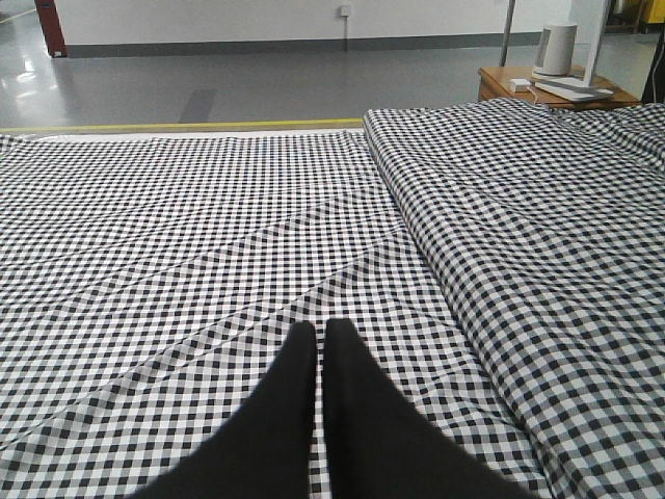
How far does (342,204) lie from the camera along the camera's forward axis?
1084 millimetres

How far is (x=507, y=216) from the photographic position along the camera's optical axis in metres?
0.87

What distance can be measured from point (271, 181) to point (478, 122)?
525 millimetres

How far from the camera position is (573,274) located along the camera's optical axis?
28.53 inches

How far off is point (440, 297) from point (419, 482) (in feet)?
2.54

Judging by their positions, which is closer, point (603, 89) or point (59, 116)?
point (603, 89)

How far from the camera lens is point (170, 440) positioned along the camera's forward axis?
0.60m

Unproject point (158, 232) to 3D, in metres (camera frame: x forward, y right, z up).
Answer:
(1.008, -0.319, -0.005)

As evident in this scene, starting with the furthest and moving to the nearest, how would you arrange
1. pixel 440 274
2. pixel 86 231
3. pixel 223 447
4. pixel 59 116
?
1. pixel 59 116
2. pixel 86 231
3. pixel 440 274
4. pixel 223 447

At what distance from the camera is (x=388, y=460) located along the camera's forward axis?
0.217ft

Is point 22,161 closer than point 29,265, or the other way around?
point 29,265

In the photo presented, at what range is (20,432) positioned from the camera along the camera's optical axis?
0.61 meters

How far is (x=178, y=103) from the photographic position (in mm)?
3419

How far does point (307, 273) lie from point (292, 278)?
0.087ft

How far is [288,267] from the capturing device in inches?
35.25

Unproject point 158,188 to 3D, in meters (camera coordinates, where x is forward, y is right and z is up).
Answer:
(1.175, -0.372, 0.094)

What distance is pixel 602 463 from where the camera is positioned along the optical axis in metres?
0.49

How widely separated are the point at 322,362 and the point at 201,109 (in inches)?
133.44

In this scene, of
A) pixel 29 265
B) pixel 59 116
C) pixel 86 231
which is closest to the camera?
pixel 29 265

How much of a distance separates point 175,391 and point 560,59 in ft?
5.77

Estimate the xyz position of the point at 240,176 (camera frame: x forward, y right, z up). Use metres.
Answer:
(1.225, -0.193, 0.127)

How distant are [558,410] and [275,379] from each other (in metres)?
0.55

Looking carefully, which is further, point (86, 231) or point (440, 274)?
point (86, 231)
